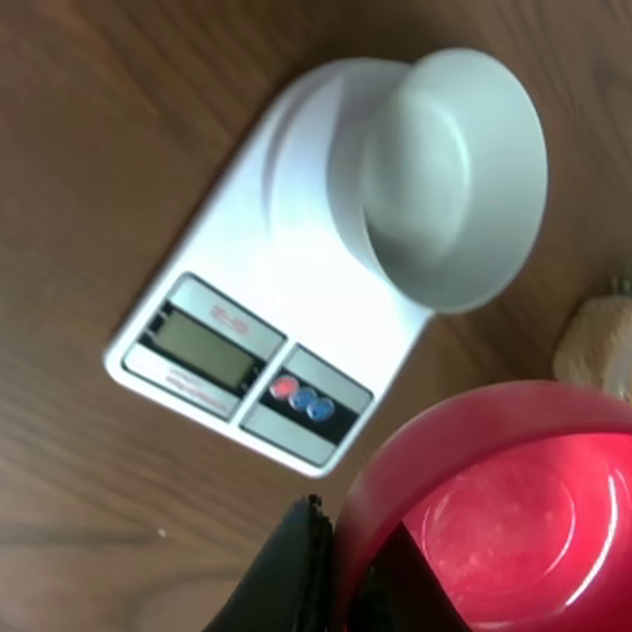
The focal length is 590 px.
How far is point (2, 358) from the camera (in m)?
0.260
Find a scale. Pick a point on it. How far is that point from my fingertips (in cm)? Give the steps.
Where the fingertips would meet: at (337, 536), depth ≈ 9.5 cm
Scale: at (264, 342), depth ≈ 30.8 cm
Forward = object depth - fingertip depth = 30.8 - 9.5 = 21.3 cm
Right of the fingertips ≈ -4.0 cm
Down from the fingertips ≈ -2.6 cm
Straight-line distance = √(forward² + right² + down²) = √(21.3² + (-4.0)² + (-2.6)²) = 21.8 cm
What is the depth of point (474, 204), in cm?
33.2
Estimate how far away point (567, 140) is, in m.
0.441
